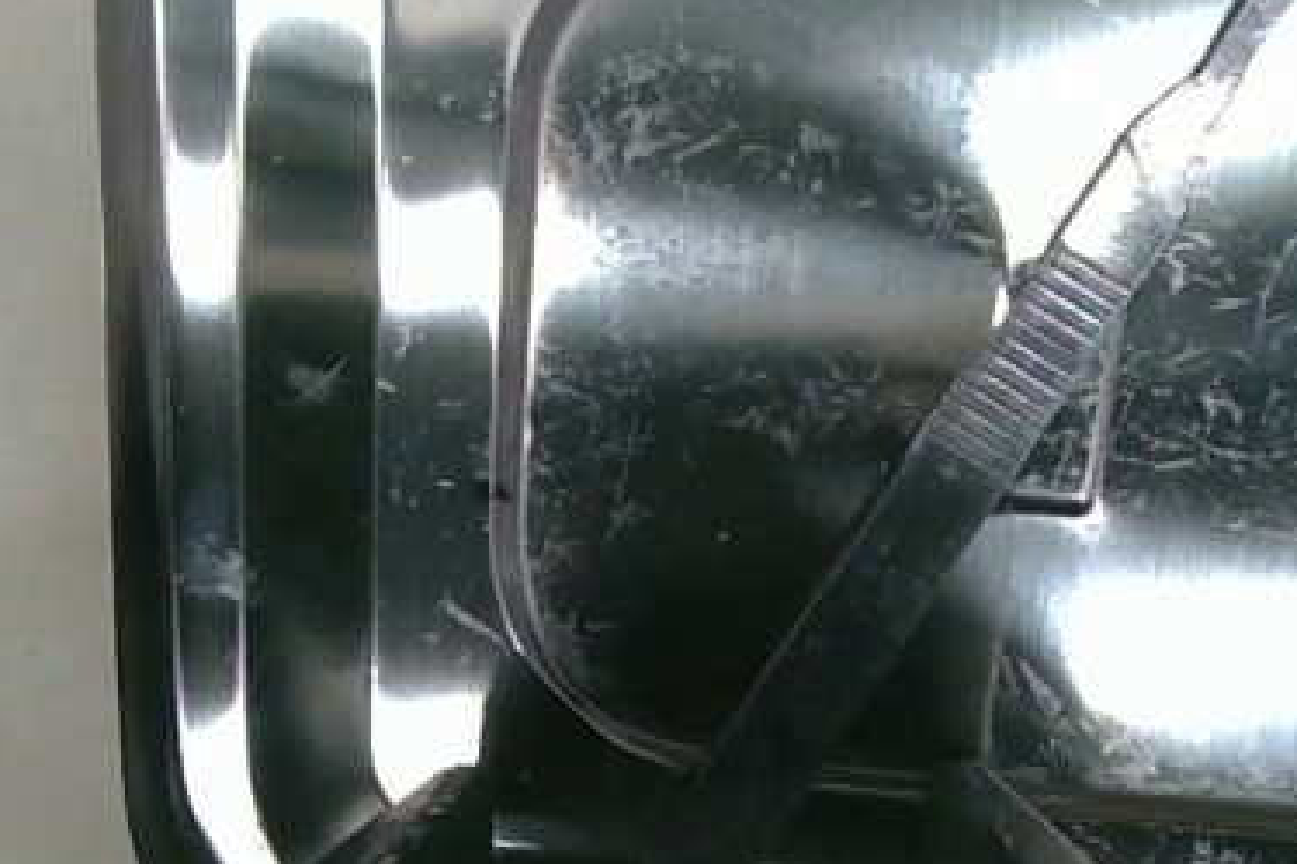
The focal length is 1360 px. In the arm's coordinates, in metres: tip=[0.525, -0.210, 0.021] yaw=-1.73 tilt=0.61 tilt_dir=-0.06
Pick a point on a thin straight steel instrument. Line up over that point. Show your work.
Thin straight steel instrument: at (1000, 404)
Spot straight below the gripper: (714, 779)
Offset right in the image ≈ 0.030 m
Offset up in the image ≈ 0.042 m
Image right, in the arm's axes = (cos(yaw), sin(yaw)) = (cos(-1.73), sin(-1.73)) = (-0.159, -0.987)
Image up, in the arm's axes = (-sin(yaw), cos(yaw)) = (0.987, -0.159)
Move = offset right × image right + offset up × image up = 0.030 × (-0.159, -0.987) + 0.042 × (0.987, -0.159) = (0.037, -0.036) m
Target = tip + move = (0.525, -0.210) + (0.037, -0.036) = (0.562, -0.246) m
Length of the move = √(0.037² + (-0.036)²) = 0.052 m
Already lined up (within 0.02 m)? 0.052 ≥ 0.02, so no
